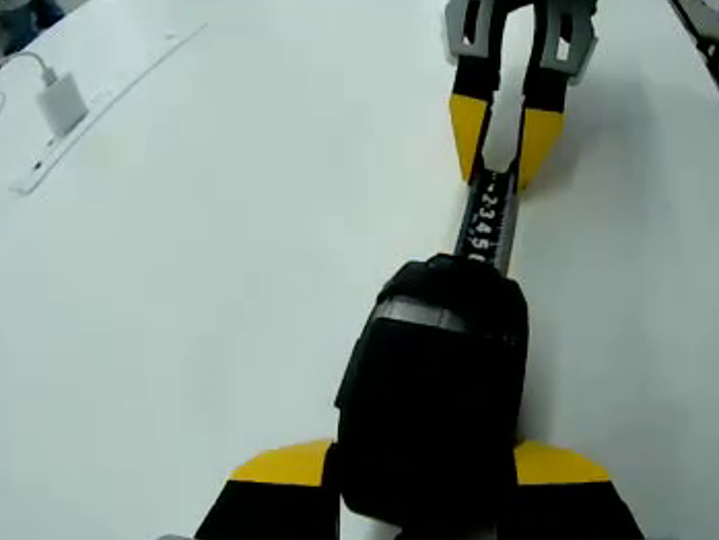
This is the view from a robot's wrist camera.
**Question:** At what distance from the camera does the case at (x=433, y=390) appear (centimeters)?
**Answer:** 9.5

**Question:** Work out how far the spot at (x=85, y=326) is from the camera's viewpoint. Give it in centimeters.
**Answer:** 22.9

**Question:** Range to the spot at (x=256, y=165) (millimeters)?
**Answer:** 286

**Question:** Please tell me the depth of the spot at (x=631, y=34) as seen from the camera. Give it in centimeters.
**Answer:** 36.6

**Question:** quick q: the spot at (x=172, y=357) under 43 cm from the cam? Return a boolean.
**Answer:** true

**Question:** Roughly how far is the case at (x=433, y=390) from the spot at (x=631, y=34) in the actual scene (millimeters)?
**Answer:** 488

